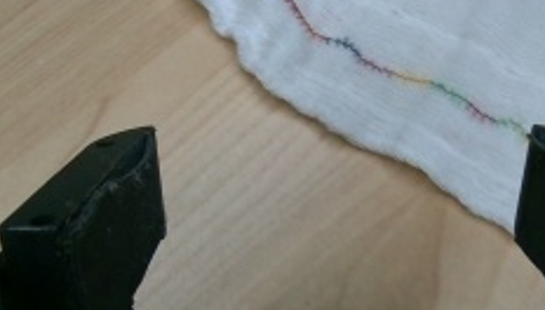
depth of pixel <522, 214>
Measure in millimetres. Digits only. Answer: 97
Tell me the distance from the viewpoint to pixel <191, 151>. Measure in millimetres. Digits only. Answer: 158
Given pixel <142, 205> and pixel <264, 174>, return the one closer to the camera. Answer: pixel <142, 205>
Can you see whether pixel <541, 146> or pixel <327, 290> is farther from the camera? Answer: pixel <327, 290>
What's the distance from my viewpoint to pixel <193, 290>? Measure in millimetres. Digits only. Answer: 137
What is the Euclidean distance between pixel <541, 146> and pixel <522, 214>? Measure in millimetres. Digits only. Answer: 15
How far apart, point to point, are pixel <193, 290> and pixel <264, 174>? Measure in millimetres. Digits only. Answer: 39
